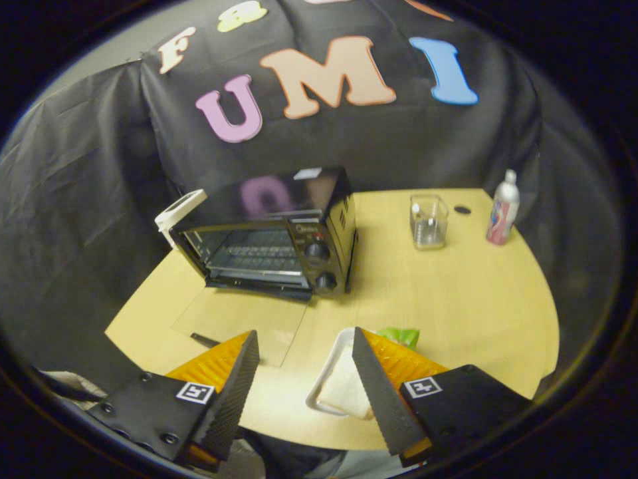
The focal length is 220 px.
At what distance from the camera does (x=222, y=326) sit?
15.13 inches

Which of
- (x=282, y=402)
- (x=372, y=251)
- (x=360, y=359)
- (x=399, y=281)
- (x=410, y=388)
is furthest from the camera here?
(x=372, y=251)

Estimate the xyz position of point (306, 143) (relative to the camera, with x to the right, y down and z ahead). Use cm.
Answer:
(-3.8, -38.3, 68.8)

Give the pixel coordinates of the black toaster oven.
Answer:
(274, 233)

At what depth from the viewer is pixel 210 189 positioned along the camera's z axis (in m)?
0.94

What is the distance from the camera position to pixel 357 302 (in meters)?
0.39

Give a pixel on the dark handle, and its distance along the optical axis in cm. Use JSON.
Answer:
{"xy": [205, 340], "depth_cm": 30.4}

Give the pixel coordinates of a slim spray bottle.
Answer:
(503, 209)

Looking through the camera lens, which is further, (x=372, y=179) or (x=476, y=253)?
(x=372, y=179)

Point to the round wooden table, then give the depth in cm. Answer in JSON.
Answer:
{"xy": [474, 299], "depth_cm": 31.8}

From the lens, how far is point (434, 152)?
23.37 inches

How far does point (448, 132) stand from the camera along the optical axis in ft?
1.72

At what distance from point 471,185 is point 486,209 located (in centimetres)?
14.7

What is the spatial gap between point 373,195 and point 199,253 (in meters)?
0.59

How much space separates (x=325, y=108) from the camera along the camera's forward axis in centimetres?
57.7

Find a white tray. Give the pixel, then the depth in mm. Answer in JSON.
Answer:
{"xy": [331, 372], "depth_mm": 268}

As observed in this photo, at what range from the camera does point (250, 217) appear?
32.2cm

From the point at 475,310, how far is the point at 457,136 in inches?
23.55

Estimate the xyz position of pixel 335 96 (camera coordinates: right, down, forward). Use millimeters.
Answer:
(61, -514, 536)

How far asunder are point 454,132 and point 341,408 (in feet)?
2.74

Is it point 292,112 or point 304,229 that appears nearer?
point 304,229

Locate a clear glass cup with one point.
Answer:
(428, 221)

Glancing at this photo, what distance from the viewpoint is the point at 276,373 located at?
28.4cm
